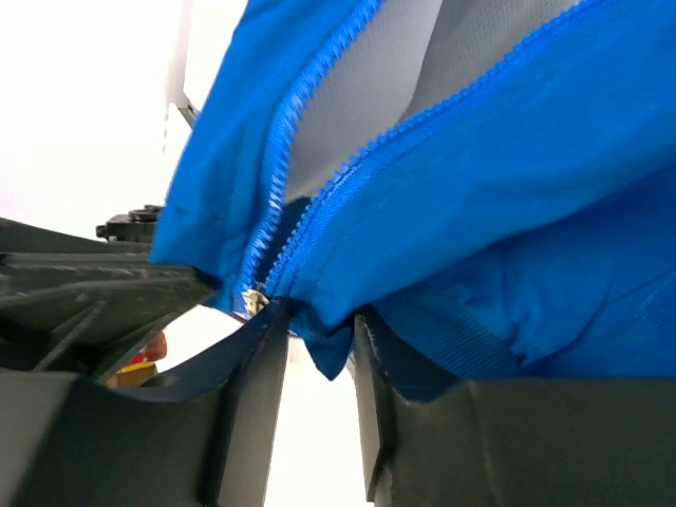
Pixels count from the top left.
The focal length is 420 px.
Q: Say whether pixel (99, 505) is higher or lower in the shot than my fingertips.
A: Lower
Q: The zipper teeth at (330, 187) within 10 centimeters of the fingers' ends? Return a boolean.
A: True
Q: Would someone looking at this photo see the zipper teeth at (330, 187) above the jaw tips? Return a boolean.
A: True
